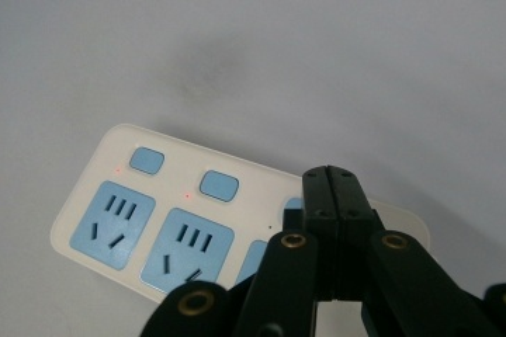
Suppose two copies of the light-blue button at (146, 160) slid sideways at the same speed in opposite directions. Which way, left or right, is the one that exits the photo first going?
Left.
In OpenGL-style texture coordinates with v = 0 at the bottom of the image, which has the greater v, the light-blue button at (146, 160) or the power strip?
The light-blue button.
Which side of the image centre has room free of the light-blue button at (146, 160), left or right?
Right.
